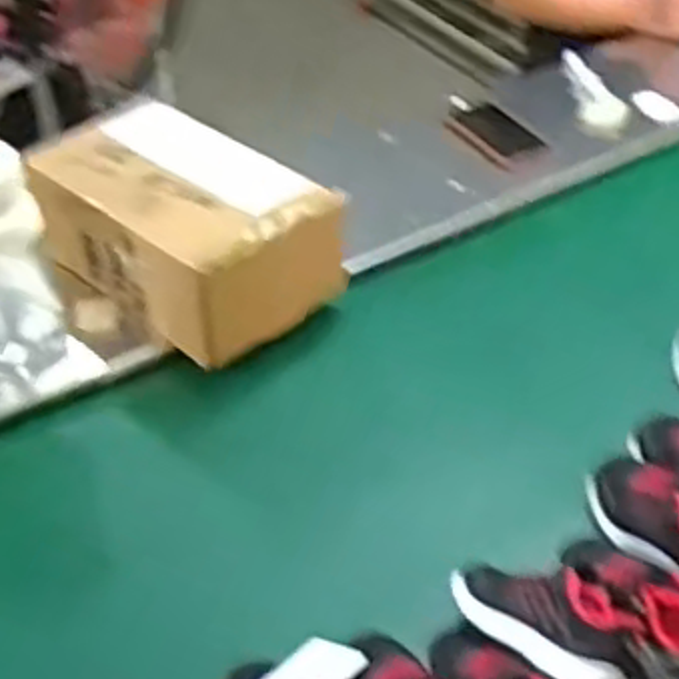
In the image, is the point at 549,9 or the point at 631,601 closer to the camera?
the point at 631,601

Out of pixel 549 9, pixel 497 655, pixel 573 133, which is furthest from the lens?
pixel 549 9

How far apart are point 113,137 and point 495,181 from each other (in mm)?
473

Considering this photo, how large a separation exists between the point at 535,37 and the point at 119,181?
2.593 ft

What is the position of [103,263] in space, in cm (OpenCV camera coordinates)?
(-24.9, -7.7, 121.7)

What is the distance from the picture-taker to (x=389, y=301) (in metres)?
1.299

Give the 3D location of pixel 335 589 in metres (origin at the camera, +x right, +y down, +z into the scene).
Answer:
(-0.004, 0.239, 1.051)

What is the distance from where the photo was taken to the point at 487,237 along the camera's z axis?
138.8cm

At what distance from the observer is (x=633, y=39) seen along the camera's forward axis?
166.2cm

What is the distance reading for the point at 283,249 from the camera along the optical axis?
110.5cm

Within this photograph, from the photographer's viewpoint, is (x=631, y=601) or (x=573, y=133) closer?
(x=631, y=601)

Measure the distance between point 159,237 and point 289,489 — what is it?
277mm

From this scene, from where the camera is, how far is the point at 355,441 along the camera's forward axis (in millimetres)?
1168

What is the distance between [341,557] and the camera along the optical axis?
1077mm

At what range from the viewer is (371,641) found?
2.837 ft

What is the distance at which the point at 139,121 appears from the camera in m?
1.236

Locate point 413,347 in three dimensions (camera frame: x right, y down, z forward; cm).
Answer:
(8.9, 1.2, 134.5)

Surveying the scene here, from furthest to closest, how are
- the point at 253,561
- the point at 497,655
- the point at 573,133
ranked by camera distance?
the point at 573,133
the point at 253,561
the point at 497,655

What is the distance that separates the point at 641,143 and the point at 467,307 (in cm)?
30.9

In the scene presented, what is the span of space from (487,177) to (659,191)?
25.2cm

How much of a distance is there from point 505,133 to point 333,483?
1.833ft

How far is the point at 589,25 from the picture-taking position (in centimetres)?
162.6
